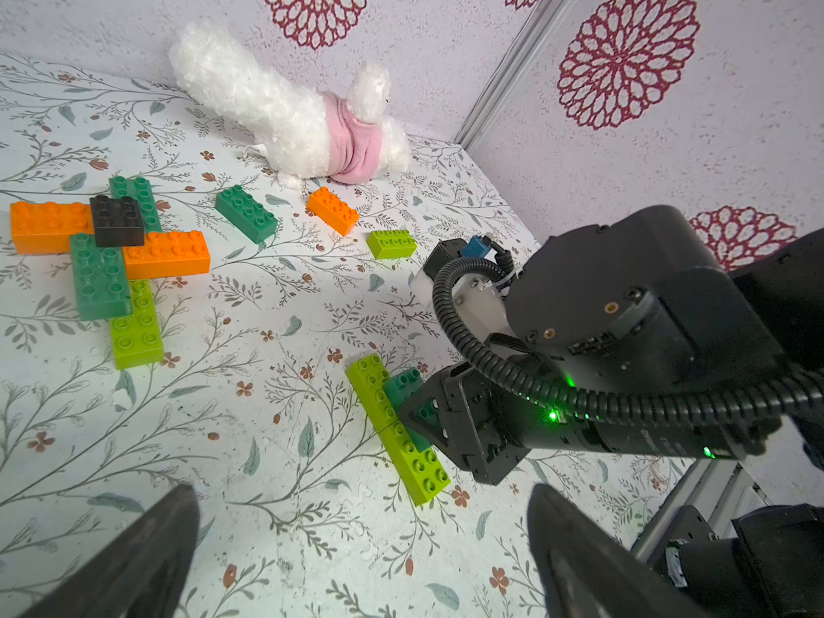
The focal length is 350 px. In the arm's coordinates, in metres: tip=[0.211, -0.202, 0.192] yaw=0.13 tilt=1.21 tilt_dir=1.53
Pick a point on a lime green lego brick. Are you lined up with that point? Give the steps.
Lime green lego brick: at (421, 470)
Spot straight below the gripper: (246, 568)
Offset right in the picture ≈ 0.126 m
Offset up in the picture ≈ 0.065 m
Picture right, in the arm's axes = (cos(yaw), sin(yaw)) = (cos(0.13), sin(0.13)) = (0.992, 0.130)
Picture up, in the arm's axes = (-sin(yaw), cos(yaw)) = (-0.130, 0.992)
Move = offset right × picture right + offset up × picture up = 0.126 × (0.992, 0.130) + 0.065 × (-0.130, 0.992) = (0.117, 0.081) m
Target = tip + move = (0.211, -0.202) + (0.117, 0.081) = (0.328, -0.121) m
Distance to move = √(0.117² + 0.081²) = 0.142 m
Lined up (within 0.02 m)? 0.142 ≥ 0.02, so no
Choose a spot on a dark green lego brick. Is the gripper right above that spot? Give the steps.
Dark green lego brick: at (245, 213)
Spot straight below the gripper: (246, 568)
Offset right in the picture ≈ -0.070 m
Offset up in the picture ≈ 0.295 m
Picture right, in the arm's axes = (cos(yaw), sin(yaw)) = (cos(0.13), sin(0.13)) = (0.992, 0.130)
Picture up, in the arm's axes = (-sin(yaw), cos(yaw)) = (-0.130, 0.992)
Move = offset right × picture right + offset up × picture up = -0.070 × (0.992, 0.130) + 0.295 × (-0.130, 0.992) = (-0.108, 0.284) m
Target = tip + move = (0.211, -0.202) + (-0.108, 0.284) = (0.103, 0.082) m
Distance to move = √((-0.108)² + 0.284²) = 0.304 m
Lined up (within 0.02 m)? 0.304 ≥ 0.02, so no
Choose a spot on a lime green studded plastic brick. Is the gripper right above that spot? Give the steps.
Lime green studded plastic brick: at (390, 243)
Spot straight below the gripper: (246, 568)
Offset right in the picture ≈ 0.108 m
Offset up in the picture ≈ 0.335 m
Picture right, in the arm's axes = (cos(yaw), sin(yaw)) = (cos(0.13), sin(0.13)) = (0.992, 0.130)
Picture up, in the arm's axes = (-sin(yaw), cos(yaw)) = (-0.130, 0.992)
Move = offset right × picture right + offset up × picture up = 0.108 × (0.992, 0.130) + 0.335 × (-0.130, 0.992) = (0.064, 0.346) m
Target = tip + move = (0.211, -0.202) + (0.064, 0.346) = (0.275, 0.144) m
Distance to move = √(0.064² + 0.346²) = 0.352 m
Lined up (within 0.02 m)? 0.352 ≥ 0.02, so no
